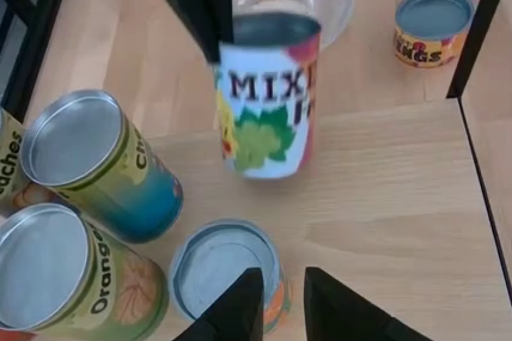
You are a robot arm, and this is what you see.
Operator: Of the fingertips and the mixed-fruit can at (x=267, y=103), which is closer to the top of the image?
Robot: The mixed-fruit can at (x=267, y=103) is nearer the top of the image than the fingertips.
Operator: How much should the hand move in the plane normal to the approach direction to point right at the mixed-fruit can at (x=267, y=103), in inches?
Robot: Move 0.1 in to the right and 1.5 in up.
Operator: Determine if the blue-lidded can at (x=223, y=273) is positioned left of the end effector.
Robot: Yes.
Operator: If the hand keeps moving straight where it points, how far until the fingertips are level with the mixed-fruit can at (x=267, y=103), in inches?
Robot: Approximately 5.2 in.
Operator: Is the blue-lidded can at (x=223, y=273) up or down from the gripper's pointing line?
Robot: The gripper should go down.
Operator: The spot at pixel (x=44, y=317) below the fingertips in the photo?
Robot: Yes.
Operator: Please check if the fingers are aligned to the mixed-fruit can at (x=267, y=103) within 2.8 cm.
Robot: No.
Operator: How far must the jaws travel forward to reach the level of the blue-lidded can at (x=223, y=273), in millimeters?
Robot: The blue-lidded can at (x=223, y=273) is 107 mm ahead.
